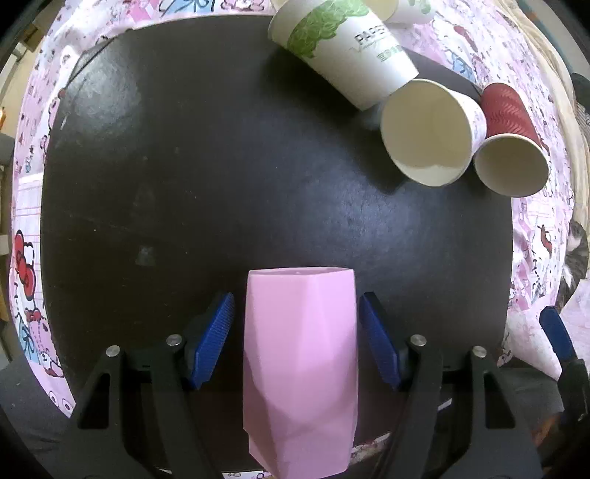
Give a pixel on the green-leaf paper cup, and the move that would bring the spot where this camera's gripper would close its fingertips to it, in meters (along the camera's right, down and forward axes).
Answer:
(343, 48), offset (0.026, -0.139, -0.039)

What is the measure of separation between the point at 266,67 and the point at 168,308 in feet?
0.572

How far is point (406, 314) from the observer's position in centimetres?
16.0

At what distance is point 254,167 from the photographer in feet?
0.424

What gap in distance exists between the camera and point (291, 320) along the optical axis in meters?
0.084

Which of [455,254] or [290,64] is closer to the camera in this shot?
[290,64]

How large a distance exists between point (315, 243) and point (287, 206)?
2.8 centimetres

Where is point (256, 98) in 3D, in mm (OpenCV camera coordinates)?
(-26, -90, 126)

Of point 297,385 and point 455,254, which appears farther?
point 455,254

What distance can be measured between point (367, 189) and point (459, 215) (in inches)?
4.10

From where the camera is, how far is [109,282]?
0.112 metres

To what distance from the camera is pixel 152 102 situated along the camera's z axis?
11.1 centimetres

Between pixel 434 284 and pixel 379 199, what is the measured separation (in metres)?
0.091

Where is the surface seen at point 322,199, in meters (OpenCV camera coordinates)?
(0.016, -0.023, 0.139)

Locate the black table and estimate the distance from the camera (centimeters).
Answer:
(221, 184), 12.6 centimeters

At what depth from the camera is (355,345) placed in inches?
3.74

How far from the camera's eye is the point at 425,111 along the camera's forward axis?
0.103m

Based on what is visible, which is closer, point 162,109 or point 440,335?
point 162,109

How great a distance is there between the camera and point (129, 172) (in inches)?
4.39
